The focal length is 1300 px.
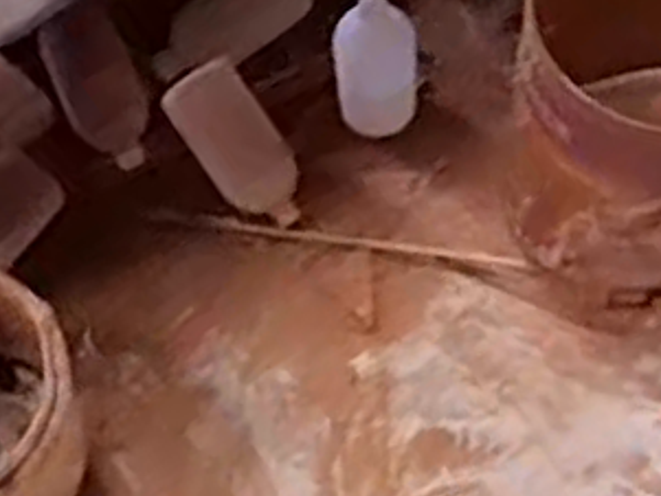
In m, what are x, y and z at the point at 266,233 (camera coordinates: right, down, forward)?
(-0.075, -0.017, 1.550)

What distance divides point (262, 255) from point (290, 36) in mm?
300

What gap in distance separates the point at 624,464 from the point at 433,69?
0.550 m

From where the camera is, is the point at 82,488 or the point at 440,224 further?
the point at 440,224

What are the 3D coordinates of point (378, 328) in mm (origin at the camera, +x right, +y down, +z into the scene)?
(55, 91, 1476)

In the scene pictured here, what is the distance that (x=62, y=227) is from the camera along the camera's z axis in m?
1.519

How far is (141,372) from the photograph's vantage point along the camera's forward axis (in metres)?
1.493

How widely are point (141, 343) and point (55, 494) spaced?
8.06 inches

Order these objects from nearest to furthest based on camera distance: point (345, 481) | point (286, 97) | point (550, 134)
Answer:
point (550, 134) < point (345, 481) < point (286, 97)

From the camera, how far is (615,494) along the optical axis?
4.528 feet

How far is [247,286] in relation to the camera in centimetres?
153.4

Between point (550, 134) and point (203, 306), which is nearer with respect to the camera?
point (550, 134)

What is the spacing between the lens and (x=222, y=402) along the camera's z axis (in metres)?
1.466

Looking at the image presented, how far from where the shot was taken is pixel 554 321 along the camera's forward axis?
58.37 inches

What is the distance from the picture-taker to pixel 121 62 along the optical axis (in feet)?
5.165

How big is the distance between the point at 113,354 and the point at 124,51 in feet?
1.195

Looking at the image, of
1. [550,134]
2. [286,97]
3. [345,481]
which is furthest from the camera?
[286,97]

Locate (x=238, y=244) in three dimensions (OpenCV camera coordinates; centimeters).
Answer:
(-10.9, -0.4, 155.0)

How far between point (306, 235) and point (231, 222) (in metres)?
0.090

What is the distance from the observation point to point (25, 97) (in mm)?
1553

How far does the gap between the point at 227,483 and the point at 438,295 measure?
31.8cm

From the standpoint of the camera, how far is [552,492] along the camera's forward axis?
1391 mm
